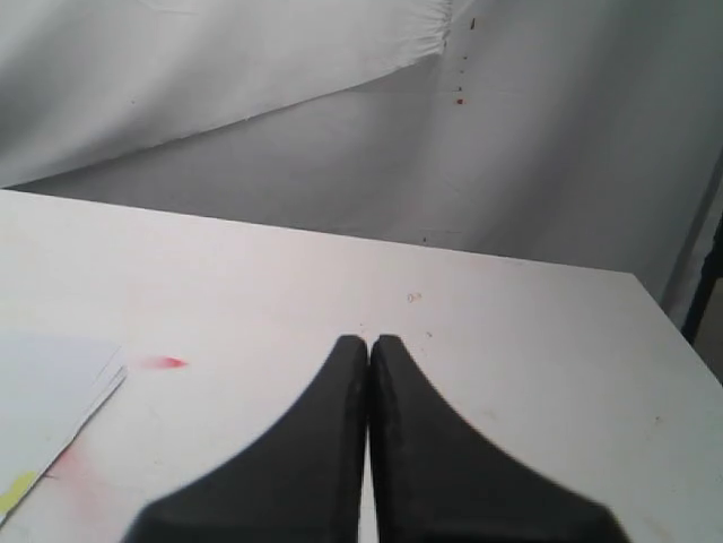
In the real scene, the surface at x=555, y=324 and the surface at x=393, y=46 are separated by 48.3 cm, point to point.
The distance from the camera to the surface at x=504, y=215 exceeds that to the surface at x=538, y=525 by 86.9 cm.
From where the picture was taken, the surface at x=393, y=46 is about 82.8 cm away.
The estimated depth of the surface at x=555, y=324 from the camera is 55.9 cm.
The surface at x=219, y=397 and the surface at x=289, y=499 sit about 36.9 cm from each other.
Along the camera's viewing axis, the surface at x=289, y=499 is 5.8 cm out.
